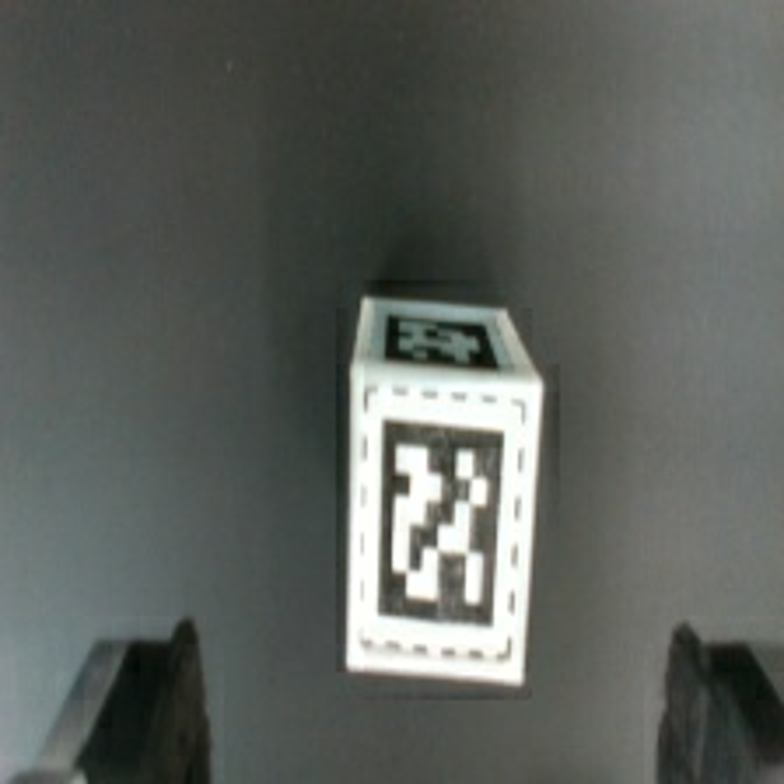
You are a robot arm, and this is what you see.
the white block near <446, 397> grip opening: 1 inch
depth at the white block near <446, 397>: 3 inches
